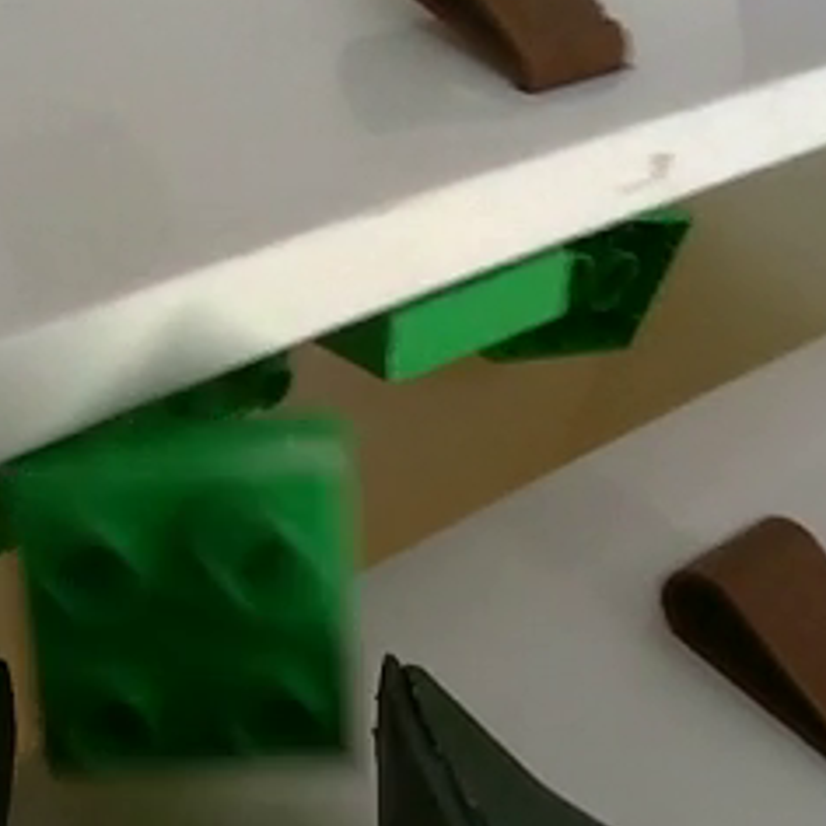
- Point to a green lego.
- (190,593)
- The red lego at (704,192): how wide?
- I can't see the red lego here.
